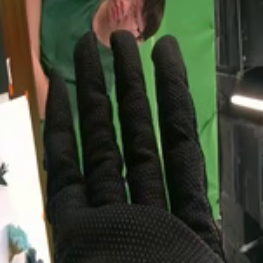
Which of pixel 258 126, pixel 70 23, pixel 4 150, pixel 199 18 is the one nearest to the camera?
pixel 4 150

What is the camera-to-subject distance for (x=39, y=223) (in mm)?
417

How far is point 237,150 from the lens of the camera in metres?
3.091

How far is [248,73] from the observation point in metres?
2.736

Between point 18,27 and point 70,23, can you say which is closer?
point 18,27

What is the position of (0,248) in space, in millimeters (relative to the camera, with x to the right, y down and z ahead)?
(-183, 92, 270)

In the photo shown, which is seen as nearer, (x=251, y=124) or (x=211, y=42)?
(x=211, y=42)

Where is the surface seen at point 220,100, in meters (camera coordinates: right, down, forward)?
(1.496, -0.298, 3.337)

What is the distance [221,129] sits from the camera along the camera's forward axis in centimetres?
341.6

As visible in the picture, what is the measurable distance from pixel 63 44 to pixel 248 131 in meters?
2.798

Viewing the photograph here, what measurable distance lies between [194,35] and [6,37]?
4.649 ft

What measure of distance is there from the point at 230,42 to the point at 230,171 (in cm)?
120.9

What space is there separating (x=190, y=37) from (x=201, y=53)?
116mm

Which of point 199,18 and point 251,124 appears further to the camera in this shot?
point 251,124

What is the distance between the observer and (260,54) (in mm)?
2465

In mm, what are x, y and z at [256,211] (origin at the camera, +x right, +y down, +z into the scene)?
(1803, 649, 2859)

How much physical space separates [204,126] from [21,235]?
5.176 feet

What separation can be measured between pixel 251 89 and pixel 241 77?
198 millimetres

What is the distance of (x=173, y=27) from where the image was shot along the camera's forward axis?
1.483 metres

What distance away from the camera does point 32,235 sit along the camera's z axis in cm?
37.6

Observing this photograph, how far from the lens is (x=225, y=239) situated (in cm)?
398.5

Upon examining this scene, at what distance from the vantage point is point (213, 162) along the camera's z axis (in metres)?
1.756

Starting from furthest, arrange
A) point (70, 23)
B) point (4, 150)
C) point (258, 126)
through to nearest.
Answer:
point (258, 126) → point (70, 23) → point (4, 150)
